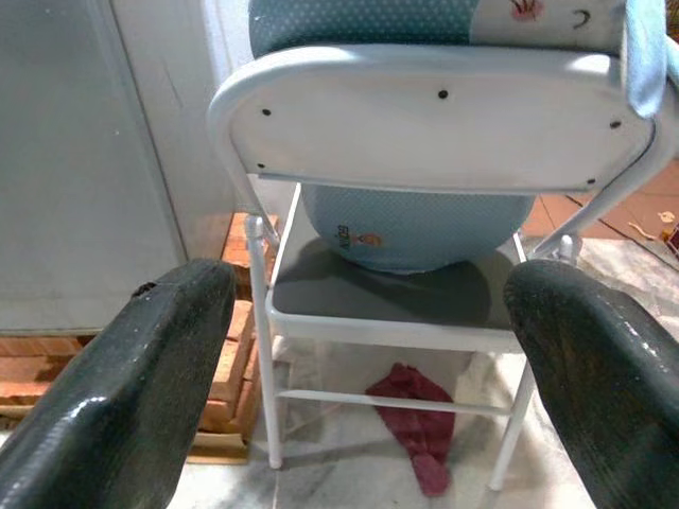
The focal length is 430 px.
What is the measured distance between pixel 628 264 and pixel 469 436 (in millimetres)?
745

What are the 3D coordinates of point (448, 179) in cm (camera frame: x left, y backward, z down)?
(-10.6, -41.4, -6.9)

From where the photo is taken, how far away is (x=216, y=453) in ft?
2.641

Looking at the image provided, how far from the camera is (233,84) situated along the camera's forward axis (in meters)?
0.337

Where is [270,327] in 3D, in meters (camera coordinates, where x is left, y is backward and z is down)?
(0.102, -0.640, 0.113)

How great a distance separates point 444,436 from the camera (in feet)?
2.760

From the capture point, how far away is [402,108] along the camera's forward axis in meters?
0.328

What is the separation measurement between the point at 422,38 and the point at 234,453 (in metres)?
0.775

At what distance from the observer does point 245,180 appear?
1.537 feet

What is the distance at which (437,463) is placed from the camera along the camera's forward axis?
0.806m

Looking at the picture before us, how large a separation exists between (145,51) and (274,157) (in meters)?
0.266

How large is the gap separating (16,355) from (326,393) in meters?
0.666

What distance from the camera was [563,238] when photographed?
542 millimetres

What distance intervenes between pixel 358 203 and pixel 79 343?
690 mm

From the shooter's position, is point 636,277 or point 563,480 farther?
point 636,277

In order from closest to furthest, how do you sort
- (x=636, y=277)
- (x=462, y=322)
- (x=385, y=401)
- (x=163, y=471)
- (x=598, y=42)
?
(x=163, y=471), (x=598, y=42), (x=462, y=322), (x=385, y=401), (x=636, y=277)

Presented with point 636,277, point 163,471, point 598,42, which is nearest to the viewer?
point 163,471

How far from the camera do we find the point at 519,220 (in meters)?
0.535

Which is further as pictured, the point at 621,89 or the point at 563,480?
the point at 563,480

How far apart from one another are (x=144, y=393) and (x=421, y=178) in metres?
0.383

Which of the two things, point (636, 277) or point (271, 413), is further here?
point (636, 277)

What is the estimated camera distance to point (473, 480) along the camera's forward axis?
78.5cm

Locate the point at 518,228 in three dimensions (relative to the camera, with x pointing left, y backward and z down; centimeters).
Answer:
(-23.5, -55.7, -3.0)
